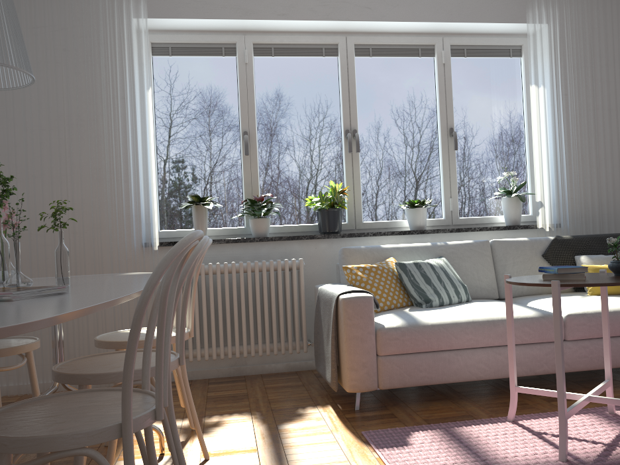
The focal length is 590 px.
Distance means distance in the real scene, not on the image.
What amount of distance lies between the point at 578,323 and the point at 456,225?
149 centimetres

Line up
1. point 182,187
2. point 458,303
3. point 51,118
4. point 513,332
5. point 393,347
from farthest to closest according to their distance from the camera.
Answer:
point 182,187 > point 51,118 > point 458,303 > point 393,347 > point 513,332

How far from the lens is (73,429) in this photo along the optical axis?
1.23m

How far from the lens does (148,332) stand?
1554mm

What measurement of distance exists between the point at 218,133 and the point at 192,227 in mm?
709

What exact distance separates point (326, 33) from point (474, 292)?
218cm

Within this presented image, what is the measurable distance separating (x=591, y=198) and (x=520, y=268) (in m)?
0.95

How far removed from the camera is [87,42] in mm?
3836

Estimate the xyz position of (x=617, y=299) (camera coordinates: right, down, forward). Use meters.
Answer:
(1.80, 0.39, 3.41)

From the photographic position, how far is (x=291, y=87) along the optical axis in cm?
438

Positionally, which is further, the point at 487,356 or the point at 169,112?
the point at 169,112

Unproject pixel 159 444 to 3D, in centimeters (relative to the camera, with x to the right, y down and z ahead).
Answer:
(-65, 91, 253)

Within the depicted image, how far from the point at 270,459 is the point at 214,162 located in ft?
7.95

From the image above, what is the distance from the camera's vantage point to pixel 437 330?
3037 mm

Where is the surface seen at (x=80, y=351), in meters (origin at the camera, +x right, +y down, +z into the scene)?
(-1.47, 0.76, 3.79)

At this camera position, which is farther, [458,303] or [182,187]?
[182,187]

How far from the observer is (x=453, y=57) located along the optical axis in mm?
4570

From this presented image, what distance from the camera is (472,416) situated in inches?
111

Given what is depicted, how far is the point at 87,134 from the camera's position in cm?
385

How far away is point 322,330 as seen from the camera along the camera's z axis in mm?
3471

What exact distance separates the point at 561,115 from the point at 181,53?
281 cm

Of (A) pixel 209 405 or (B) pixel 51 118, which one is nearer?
(A) pixel 209 405

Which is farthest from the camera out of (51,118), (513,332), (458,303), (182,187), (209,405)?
(182,187)
